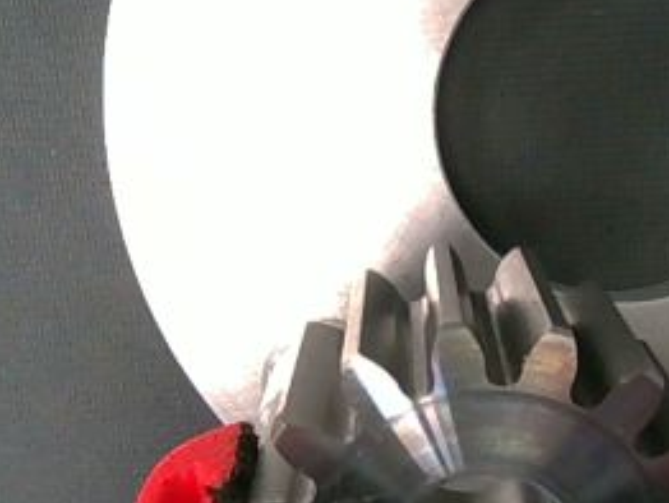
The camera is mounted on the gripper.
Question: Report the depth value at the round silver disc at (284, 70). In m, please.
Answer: 0.125

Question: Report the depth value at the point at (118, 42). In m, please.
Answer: 0.125

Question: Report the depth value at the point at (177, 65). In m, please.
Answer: 0.125

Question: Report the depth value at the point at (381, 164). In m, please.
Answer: 0.127

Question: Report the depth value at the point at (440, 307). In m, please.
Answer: 0.095

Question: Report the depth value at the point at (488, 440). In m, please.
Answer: 0.082

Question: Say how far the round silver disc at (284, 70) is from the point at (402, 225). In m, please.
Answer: 0.025

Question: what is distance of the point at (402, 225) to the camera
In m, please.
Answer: 0.129

